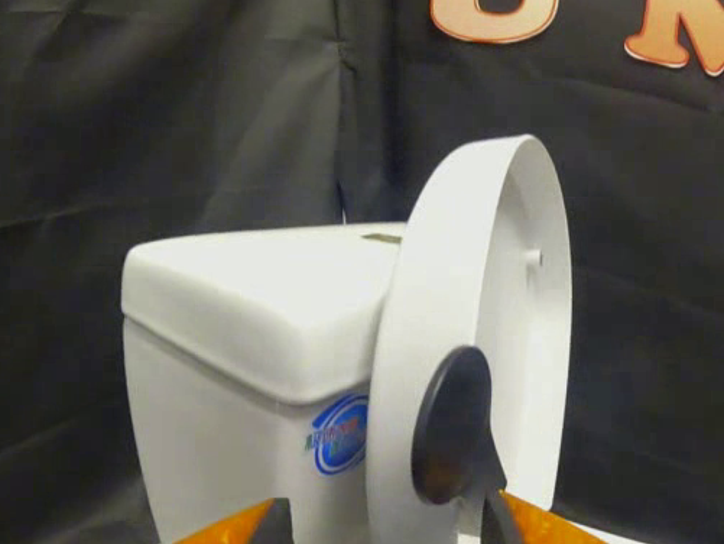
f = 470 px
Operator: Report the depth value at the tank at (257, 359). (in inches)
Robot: Around 6.3 in.
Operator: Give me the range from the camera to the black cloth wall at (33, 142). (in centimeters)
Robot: 55.7 cm from the camera.
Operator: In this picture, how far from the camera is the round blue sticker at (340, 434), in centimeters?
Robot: I'd estimate 18.8 cm.
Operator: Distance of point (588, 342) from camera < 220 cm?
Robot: yes
